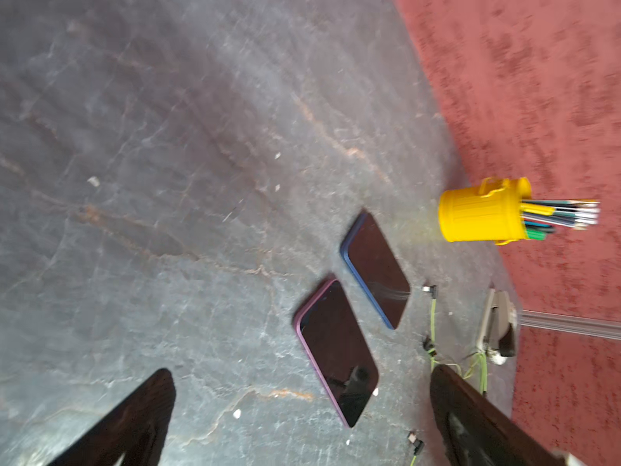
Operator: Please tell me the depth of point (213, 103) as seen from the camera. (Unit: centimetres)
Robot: ~21.0 cm
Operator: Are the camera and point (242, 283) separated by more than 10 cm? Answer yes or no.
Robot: yes
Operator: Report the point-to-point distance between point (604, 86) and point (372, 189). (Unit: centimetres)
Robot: ~38.8 cm
